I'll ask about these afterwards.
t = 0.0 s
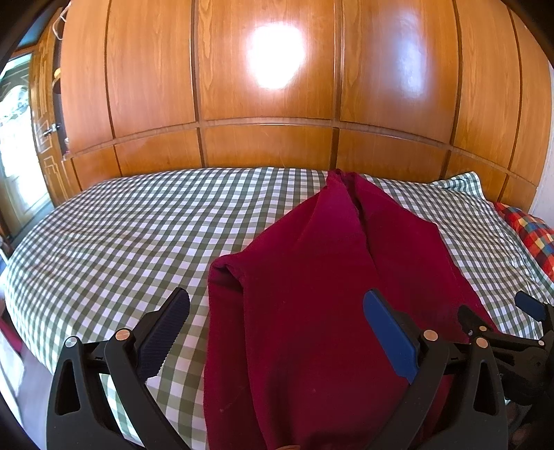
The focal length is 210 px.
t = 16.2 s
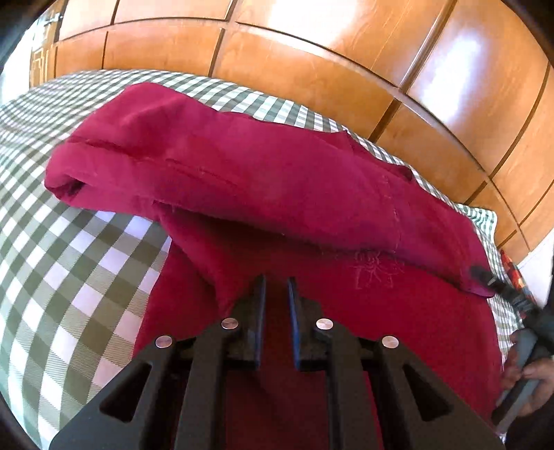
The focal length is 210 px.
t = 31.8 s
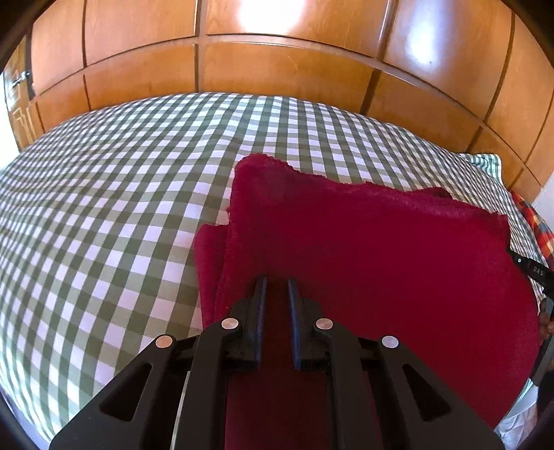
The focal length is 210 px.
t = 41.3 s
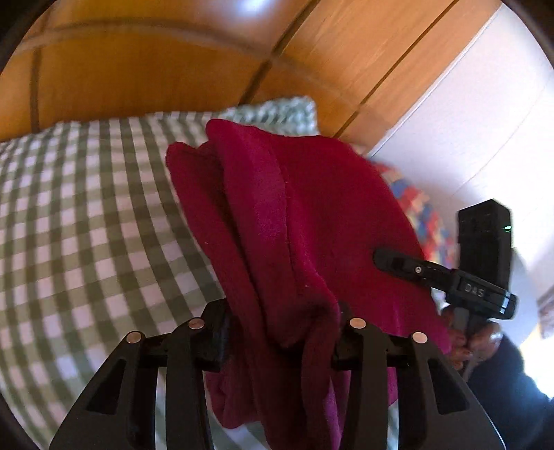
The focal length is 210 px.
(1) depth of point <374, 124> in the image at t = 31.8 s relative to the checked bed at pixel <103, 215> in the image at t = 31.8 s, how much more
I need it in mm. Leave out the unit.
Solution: 186
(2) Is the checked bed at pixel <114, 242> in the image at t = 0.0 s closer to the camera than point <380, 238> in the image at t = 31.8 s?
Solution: no
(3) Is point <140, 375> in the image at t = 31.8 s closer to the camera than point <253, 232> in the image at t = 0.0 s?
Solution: yes
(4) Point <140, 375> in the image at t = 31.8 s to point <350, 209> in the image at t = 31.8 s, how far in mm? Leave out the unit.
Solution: 160
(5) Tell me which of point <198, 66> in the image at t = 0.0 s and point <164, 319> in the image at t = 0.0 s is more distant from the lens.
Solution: point <198, 66> in the image at t = 0.0 s
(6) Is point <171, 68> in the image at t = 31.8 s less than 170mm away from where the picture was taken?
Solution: no
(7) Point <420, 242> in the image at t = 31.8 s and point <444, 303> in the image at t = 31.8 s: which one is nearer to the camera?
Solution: point <444, 303> in the image at t = 31.8 s
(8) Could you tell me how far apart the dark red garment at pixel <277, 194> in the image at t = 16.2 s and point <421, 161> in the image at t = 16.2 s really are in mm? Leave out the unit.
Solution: 491
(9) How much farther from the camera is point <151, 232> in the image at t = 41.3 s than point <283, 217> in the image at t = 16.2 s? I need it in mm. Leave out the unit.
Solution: 30
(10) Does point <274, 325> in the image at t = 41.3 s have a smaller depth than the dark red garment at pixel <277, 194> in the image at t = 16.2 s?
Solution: yes
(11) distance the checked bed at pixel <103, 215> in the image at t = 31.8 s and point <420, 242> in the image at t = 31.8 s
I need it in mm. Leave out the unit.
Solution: 289
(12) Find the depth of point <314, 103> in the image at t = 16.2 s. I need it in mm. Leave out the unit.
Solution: 394
